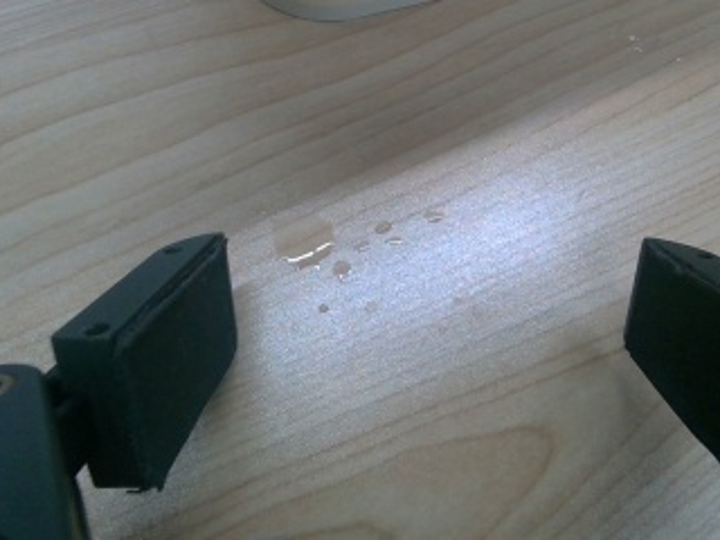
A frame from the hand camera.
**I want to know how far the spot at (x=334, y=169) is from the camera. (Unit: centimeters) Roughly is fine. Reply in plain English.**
I'd say 12 cm.

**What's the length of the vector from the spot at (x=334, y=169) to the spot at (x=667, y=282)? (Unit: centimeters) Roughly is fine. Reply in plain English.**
It's about 8 cm.

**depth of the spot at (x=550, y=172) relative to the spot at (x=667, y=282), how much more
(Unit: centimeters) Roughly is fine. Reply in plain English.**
It's 4 cm deeper.

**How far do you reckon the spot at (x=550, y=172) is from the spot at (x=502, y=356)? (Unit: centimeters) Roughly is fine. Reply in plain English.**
5 cm

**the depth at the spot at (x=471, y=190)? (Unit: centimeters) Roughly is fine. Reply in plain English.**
It's 12 cm away.

